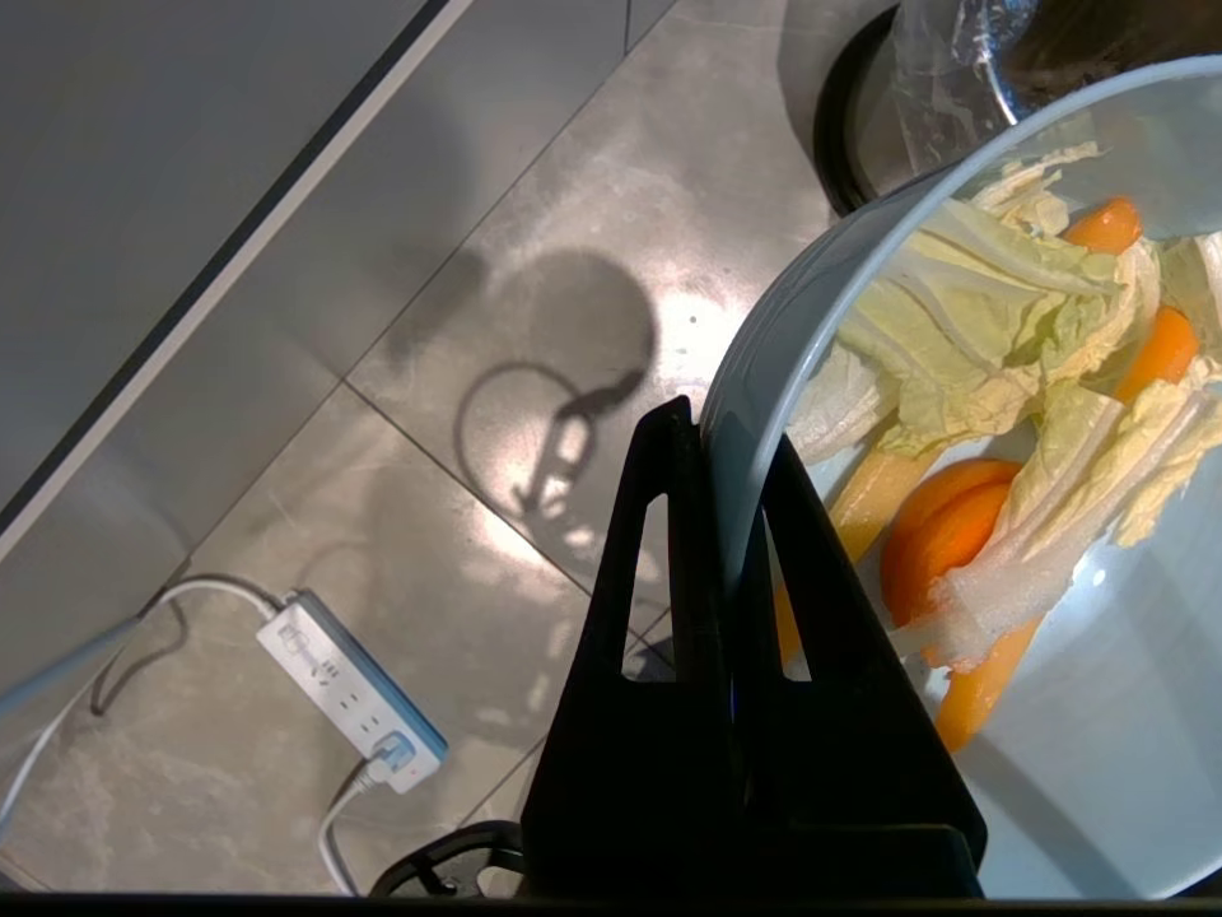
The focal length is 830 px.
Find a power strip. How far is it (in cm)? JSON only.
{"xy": [304, 638], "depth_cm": 76.9}
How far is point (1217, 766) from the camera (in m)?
0.16
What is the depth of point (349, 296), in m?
0.51
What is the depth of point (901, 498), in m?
0.13
